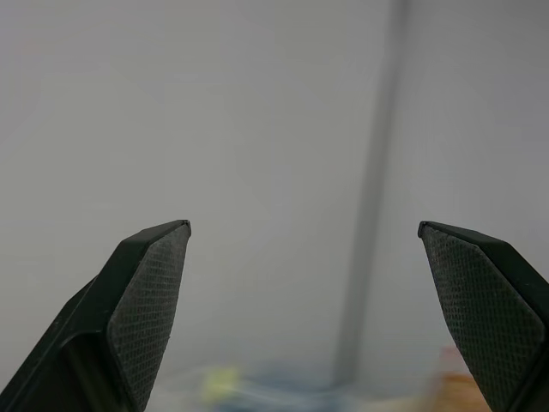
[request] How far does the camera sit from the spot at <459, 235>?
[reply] Approx. 3.3 inches
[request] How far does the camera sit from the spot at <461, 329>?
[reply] Approx. 3.3 inches
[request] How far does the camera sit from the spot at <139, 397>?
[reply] Approx. 2.7 inches
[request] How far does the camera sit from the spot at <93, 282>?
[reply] Approx. 2.6 inches
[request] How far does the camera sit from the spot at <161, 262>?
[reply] Approx. 3.2 inches
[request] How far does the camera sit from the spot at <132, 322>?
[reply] Approx. 2.6 inches
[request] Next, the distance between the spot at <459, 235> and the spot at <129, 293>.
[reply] Approx. 3.0 inches
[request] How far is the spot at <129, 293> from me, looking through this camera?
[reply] Approx. 2.6 inches
